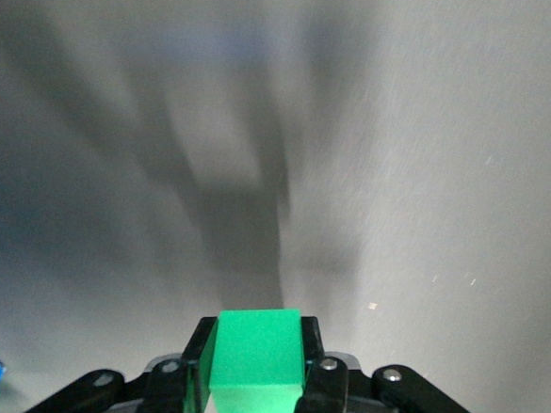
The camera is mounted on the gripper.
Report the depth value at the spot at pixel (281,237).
I'd estimate 0.19m.
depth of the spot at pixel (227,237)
0.20m or so.
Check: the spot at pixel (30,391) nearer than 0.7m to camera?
yes
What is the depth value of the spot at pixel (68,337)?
It's roughly 0.26m from the lens.
